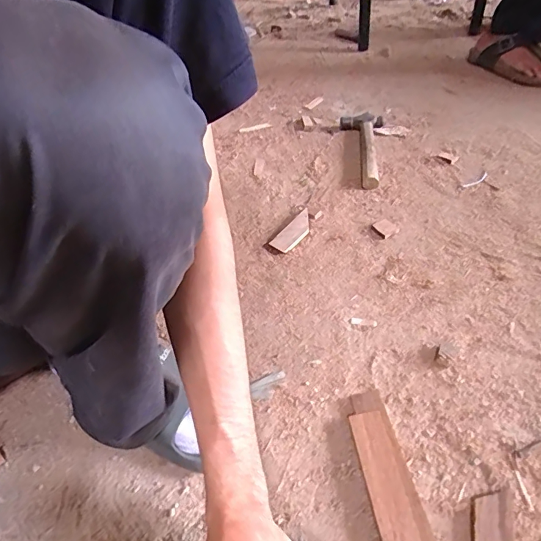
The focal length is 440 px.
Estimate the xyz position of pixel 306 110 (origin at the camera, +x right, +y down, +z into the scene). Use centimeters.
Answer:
(8.8, -39.4, 108.9)

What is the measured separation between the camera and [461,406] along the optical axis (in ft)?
1.688

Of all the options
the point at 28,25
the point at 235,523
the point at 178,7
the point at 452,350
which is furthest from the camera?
the point at 452,350

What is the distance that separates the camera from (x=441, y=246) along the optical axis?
711 millimetres

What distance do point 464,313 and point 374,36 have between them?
1129 mm

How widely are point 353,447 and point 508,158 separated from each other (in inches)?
26.34

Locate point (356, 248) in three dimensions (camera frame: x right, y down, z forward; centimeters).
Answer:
(14.1, -3.5, 72.4)

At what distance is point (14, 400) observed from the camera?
56.9 cm

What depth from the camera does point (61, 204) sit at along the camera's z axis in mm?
179

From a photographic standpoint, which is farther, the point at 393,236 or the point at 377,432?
the point at 393,236

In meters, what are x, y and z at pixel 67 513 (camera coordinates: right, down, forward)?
(-0.215, 0.257, 0.468)

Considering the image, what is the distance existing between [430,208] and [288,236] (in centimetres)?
25.7

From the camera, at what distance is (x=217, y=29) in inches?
10.75

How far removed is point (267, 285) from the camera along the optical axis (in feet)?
2.246

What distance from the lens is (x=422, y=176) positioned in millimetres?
848

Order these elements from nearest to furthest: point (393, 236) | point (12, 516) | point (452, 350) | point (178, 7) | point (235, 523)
1. point (178, 7)
2. point (235, 523)
3. point (12, 516)
4. point (452, 350)
5. point (393, 236)

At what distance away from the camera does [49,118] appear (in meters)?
0.165

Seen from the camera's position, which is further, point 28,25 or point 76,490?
point 76,490

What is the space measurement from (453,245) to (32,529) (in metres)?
0.670

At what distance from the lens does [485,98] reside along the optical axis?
1034 mm

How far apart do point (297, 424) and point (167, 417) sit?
15.0 cm

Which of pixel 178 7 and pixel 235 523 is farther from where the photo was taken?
pixel 235 523

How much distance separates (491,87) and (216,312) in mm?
1028
